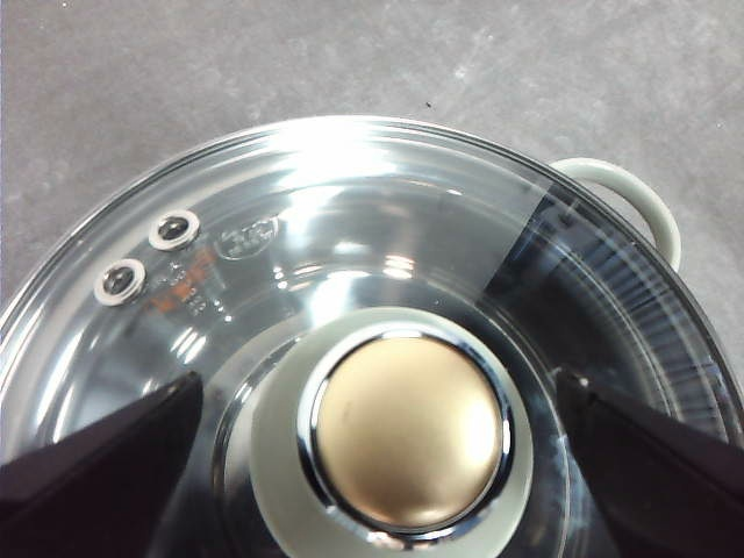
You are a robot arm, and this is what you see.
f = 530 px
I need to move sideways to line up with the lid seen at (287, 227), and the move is 36 mm left.
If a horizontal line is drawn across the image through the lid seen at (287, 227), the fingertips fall below it.
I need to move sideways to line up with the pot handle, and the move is 98 mm right.
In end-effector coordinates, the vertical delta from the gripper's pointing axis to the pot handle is 34 mm up.
